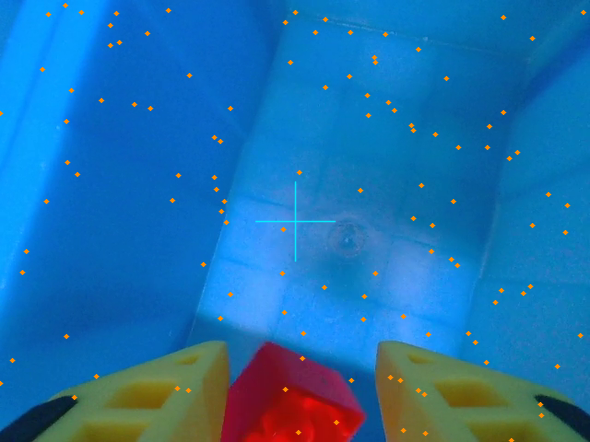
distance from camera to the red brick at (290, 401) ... 10 cm.
